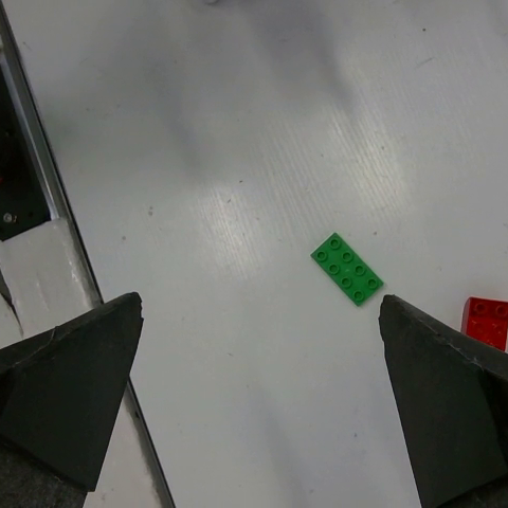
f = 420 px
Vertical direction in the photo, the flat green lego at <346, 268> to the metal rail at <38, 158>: up.
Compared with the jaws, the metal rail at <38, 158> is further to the left in the image.
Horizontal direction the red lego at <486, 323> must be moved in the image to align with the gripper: left.
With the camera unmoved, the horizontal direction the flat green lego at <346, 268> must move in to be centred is left.
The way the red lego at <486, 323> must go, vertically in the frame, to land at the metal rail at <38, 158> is up.
